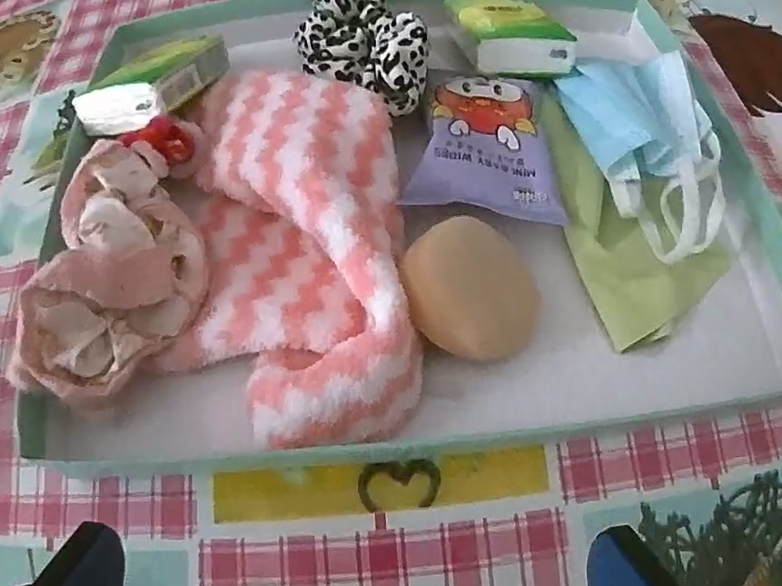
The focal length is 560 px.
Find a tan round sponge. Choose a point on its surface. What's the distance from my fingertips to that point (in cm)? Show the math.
Where the fingertips would meet: at (355, 517), depth: about 12.9 cm
Tan round sponge: at (469, 292), depth: about 17.1 cm
Forward = object depth - fingertip depth = 17.1 - 12.9 = 4.2 cm
Right of the fingertips: about 3.6 cm
Down from the fingertips: about -5.9 cm
Total distance = sqrt(forward^2 + right^2 + down^2) = sqrt(4.2^2 + 3.6^2 + (-5.9)^2) = 8.1 cm
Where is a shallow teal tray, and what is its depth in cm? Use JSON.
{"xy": [772, 241], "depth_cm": 17.9}
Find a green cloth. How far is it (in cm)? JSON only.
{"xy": [632, 260], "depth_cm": 18.9}
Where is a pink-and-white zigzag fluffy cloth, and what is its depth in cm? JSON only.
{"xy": [314, 196], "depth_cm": 17.2}
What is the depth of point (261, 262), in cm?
19.8
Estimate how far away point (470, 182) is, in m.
0.193
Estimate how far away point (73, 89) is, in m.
0.268
